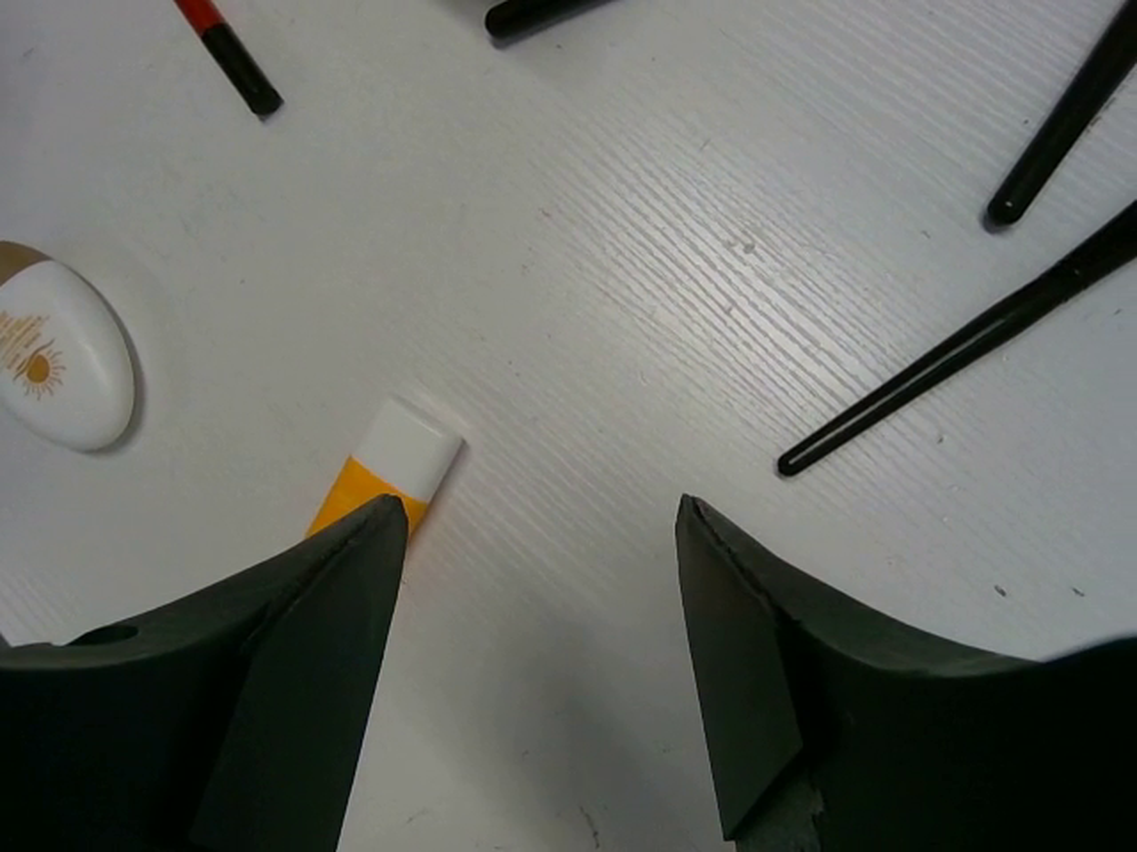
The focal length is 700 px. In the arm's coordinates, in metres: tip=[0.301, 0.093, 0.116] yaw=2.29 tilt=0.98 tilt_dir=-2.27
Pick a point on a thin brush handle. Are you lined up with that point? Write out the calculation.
Thin brush handle: pixel (942, 364)
Going straight down, the gripper lands at: (613, 503)
Offset right in the picture ≈ 0.107 m
Offset up in the picture ≈ 0.045 m
Picture right, in the arm's axes = (cos(yaw), sin(yaw)) = (cos(2.29), sin(2.29)) = (-0.659, 0.752)
Picture up, in the arm's axes = (-sin(yaw), cos(yaw)) = (-0.752, -0.659)
Move = offset right · picture right + offset up · picture up = 0.107 · (-0.659, 0.752) + 0.045 · (-0.752, -0.659) = (-0.104, 0.051) m
Goal = tip + move = (0.301, 0.093) + (-0.104, 0.051) = (0.197, 0.144) m
Length of the move = √((-0.104)² + 0.051²) = 0.116 m
Lined up (within 0.02 m)? 0.116 ≥ 0.02, so no
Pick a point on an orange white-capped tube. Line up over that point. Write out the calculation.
Orange white-capped tube: pixel (405, 453)
Going straight down, the gripper lands at: (613, 503)
Offset right in the picture ≈ -0.073 m
Offset up in the picture ≈ 0.017 m
Picture right, in the arm's axes = (cos(yaw), sin(yaw)) = (cos(2.29), sin(2.29)) = (-0.659, 0.752)
Picture up, in the arm's axes = (-sin(yaw), cos(yaw)) = (-0.752, -0.659)
Move = offset right · picture right + offset up · picture up = -0.073 · (-0.659, 0.752) + 0.017 · (-0.752, -0.659) = (0.035, -0.066) m
Goal = tip + move = (0.301, 0.093) + (0.035, -0.066) = (0.336, 0.027) m
Length of the move = √(0.035² + (-0.066)²) = 0.075 m
Lined up to begin with (within 0.02 m)? 0.075 ≥ 0.02, so no
